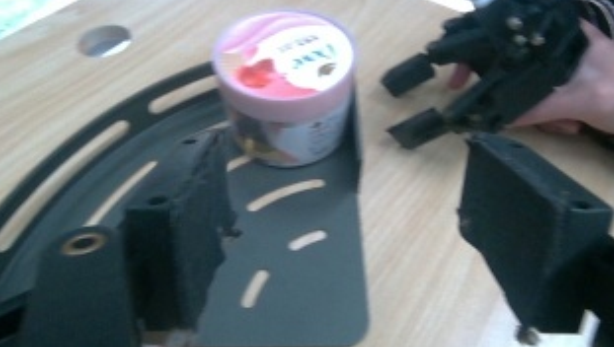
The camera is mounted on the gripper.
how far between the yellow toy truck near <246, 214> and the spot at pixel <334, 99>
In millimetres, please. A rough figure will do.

No yellow toy truck in view, so I can't say.

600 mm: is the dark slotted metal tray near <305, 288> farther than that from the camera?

nope

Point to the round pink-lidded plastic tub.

<285, 83>

